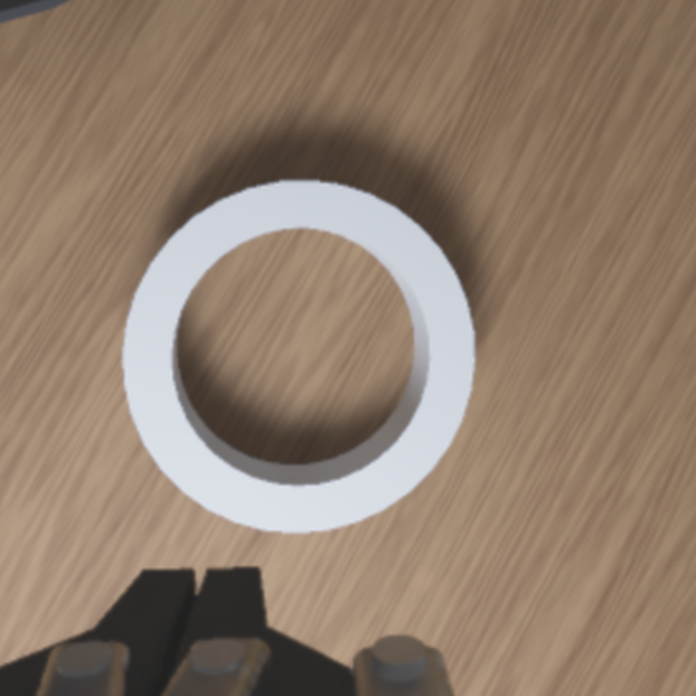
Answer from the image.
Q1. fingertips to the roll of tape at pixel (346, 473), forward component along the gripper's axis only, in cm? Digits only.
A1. 17.3

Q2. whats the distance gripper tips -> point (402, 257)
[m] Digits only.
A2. 0.183

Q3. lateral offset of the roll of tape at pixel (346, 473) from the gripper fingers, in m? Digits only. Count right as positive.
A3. 0.012

